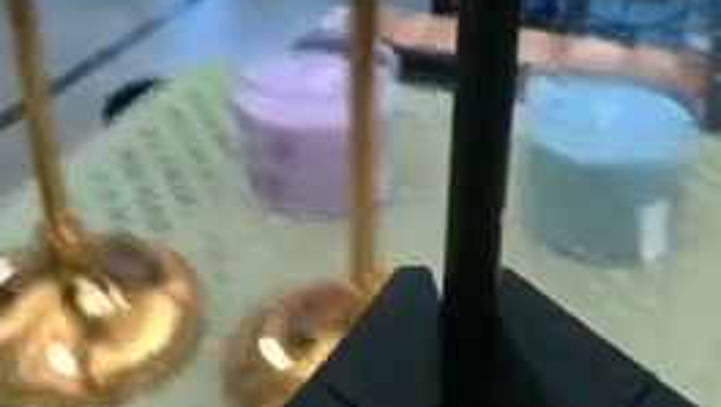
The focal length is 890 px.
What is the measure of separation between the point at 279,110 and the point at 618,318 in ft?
0.376

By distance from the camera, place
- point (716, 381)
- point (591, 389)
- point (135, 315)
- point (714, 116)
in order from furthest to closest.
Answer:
point (714, 116) → point (135, 315) → point (716, 381) → point (591, 389)

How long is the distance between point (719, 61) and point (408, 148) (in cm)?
38.3

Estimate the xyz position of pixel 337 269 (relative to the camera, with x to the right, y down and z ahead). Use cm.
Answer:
(-0.7, 1.9, 26.3)

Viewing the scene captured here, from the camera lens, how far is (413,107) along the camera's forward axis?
33.8cm

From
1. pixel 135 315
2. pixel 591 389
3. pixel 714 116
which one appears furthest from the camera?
pixel 714 116

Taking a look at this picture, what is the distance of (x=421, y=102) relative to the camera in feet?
1.123

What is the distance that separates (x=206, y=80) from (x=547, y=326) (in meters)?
0.297

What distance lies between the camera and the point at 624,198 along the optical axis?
0.252 metres

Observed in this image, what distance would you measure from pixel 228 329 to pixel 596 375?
17.8 cm

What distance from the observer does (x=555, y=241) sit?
26.6cm

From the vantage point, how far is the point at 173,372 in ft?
0.761

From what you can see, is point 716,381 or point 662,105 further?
point 662,105

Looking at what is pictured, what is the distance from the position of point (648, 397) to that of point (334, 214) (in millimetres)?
213

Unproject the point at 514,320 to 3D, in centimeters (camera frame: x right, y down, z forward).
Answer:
(1.6, 1.2, 8.9)

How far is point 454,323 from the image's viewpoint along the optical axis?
9.5 centimetres

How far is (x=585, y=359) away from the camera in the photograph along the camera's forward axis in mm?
80

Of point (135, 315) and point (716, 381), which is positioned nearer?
point (716, 381)

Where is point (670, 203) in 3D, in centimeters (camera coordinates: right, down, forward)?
(9.0, 0.0, 25.5)

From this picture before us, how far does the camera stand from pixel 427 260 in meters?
0.264

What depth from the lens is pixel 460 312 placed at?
0.306 ft
